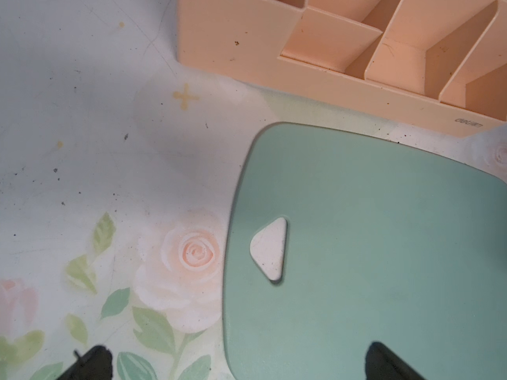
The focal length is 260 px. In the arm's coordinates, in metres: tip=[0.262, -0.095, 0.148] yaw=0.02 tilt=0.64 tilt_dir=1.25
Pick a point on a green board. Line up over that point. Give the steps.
Green board: at (403, 267)
Going straight down, the gripper lands at: (203, 270)
Error right in the image ≈ 0.206 m
Error up in the image ≈ -0.005 m
Image right, in the arm's axes = (cos(yaw), sin(yaw)) = (cos(0.02), sin(0.02)) = (1.000, 0.020)
Image up, in the arm's axes = (-sin(yaw), cos(yaw)) = (-0.020, 1.000)
Move = error right × image right + error up × image up = 0.206 × (1.000, 0.020) + (-0.005) × (-0.020, 1.000) = (0.206, -0.001) m
New position = tip + move = (0.262, -0.095) + (0.206, -0.001) = (0.468, -0.096) m
Length of the move = √(0.206² + (-0.001)²) = 0.206 m
Already lined up (within 0.02 m)? 0.206 ≥ 0.02, so no
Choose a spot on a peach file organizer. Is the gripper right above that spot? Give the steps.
Peach file organizer: at (351, 28)
Going straight down, the gripper lands at: (203, 270)
Error right in the image ≈ 0.110 m
Error up in the image ≈ 0.185 m
Image right, in the arm's axes = (cos(yaw), sin(yaw)) = (cos(0.02), sin(0.02)) = (1.000, 0.020)
Image up, in the arm's axes = (-sin(yaw), cos(yaw)) = (-0.020, 1.000)
Move = error right × image right + error up × image up = 0.110 × (1.000, 0.020) + 0.185 × (-0.020, 1.000) = (0.106, 0.187) m
New position = tip + move = (0.262, -0.095) + (0.106, 0.187) = (0.368, 0.092) m
Length of the move = √(0.106² + 0.187²) = 0.215 m
Lined up (within 0.02 m)? 0.215 ≥ 0.02, so no
